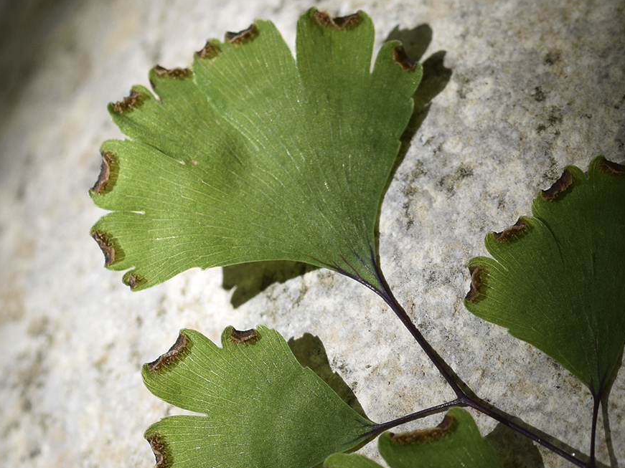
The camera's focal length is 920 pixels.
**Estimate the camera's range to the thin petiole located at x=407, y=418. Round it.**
4 cm.

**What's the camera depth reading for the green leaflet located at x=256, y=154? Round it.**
5 cm.

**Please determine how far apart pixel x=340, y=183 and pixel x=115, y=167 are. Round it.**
1 cm.

